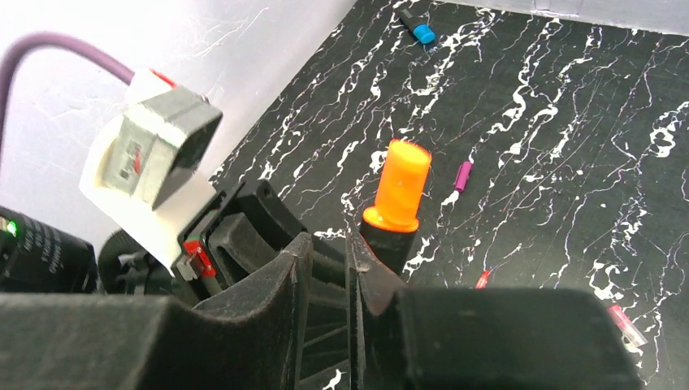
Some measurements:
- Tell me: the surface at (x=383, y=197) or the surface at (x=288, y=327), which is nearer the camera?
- The surface at (x=288, y=327).
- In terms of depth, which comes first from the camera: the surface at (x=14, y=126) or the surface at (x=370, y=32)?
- The surface at (x=14, y=126).
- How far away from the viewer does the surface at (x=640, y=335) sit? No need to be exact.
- 33 cm.
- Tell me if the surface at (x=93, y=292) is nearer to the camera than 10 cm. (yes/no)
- No.
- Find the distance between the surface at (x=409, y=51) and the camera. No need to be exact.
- 62 cm.
